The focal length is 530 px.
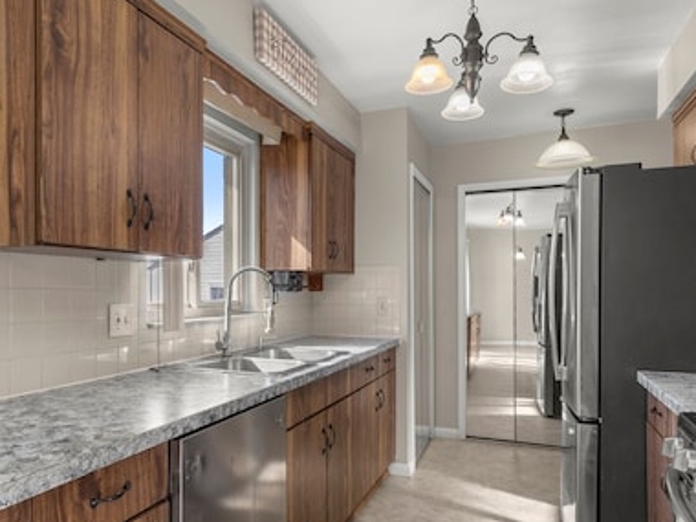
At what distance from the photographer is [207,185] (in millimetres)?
2826

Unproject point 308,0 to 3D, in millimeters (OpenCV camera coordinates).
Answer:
(-187, -1149, 2439)

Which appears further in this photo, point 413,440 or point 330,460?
point 413,440

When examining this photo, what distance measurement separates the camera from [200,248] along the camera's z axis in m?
1.91

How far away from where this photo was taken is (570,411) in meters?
2.53

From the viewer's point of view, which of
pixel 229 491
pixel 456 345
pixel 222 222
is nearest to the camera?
pixel 229 491

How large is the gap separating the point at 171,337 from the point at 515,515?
6.96 feet

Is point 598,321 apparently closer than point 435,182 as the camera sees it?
Yes

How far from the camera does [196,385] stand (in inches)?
68.5

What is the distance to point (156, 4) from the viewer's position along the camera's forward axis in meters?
1.77

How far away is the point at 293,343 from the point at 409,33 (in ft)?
5.89

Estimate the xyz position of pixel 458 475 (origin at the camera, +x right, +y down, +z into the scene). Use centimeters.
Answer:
(73, 144, 355)

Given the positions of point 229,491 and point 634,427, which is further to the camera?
point 634,427

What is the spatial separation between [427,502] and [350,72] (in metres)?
2.54

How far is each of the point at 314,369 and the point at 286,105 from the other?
147 centimetres

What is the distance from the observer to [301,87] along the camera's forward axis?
9.08 feet

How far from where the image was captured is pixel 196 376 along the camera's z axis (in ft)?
6.31

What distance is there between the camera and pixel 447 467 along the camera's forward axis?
370cm

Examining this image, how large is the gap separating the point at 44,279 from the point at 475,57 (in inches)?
69.5

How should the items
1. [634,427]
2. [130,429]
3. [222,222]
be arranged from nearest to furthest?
[130,429], [634,427], [222,222]

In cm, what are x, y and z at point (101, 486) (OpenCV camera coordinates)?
(-52, 47, 105)

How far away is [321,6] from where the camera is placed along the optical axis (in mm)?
2485

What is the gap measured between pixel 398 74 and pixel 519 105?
102 cm
